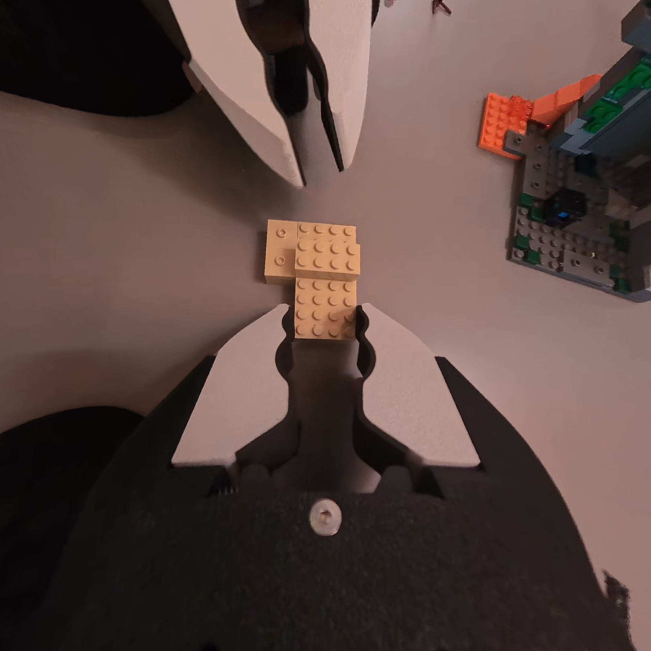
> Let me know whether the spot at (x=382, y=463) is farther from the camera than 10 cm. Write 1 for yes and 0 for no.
0
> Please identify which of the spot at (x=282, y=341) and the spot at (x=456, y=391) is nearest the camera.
the spot at (x=456, y=391)
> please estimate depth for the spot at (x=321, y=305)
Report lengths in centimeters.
14.0 cm
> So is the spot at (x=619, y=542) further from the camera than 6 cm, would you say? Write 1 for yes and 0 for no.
1
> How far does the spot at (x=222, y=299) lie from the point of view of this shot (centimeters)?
14.8 cm
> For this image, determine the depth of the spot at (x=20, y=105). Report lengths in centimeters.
15.6 cm
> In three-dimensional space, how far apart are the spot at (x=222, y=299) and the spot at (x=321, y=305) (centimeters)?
5.5 cm
